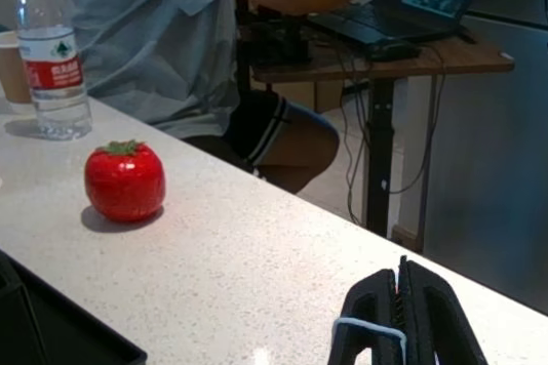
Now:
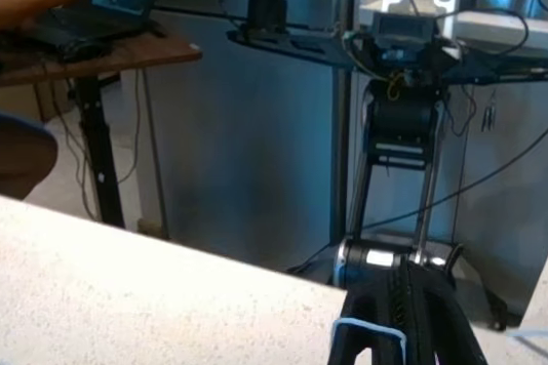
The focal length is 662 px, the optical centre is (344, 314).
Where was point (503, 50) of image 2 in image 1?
out of view
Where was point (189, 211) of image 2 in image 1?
[452, 228]
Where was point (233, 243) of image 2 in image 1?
[490, 268]
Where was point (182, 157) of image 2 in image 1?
[455, 170]
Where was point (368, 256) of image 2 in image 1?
out of view
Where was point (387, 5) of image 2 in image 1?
out of view
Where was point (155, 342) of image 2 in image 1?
out of view
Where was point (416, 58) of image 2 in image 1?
out of view
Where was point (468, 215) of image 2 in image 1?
out of view
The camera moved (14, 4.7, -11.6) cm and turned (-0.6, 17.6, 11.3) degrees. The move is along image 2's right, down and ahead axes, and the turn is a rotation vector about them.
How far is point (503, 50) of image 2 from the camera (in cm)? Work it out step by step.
Match in image 1: out of view, so can't triangulate
Estimated depth ~ 128.3 cm
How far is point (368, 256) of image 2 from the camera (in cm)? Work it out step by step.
Match in image 1: out of view, so can't triangulate
Estimated depth ~ 134.3 cm
